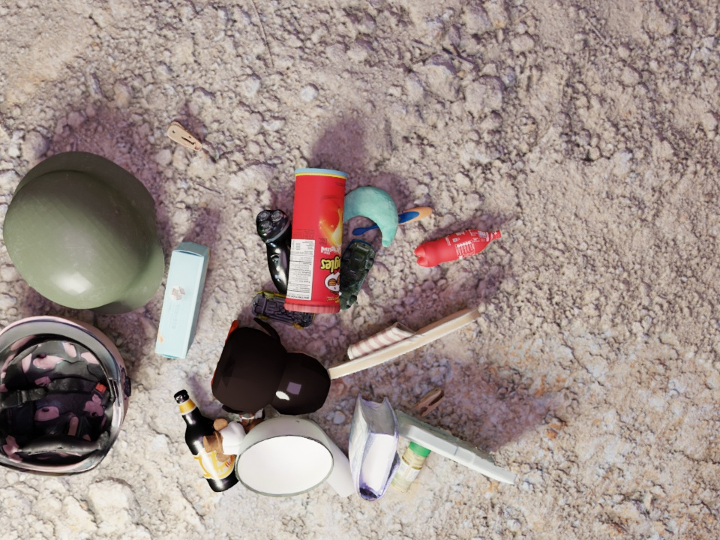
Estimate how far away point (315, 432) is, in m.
1.147
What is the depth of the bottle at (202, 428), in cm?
115.3
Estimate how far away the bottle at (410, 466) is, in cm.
119.8
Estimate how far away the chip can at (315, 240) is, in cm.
105.6
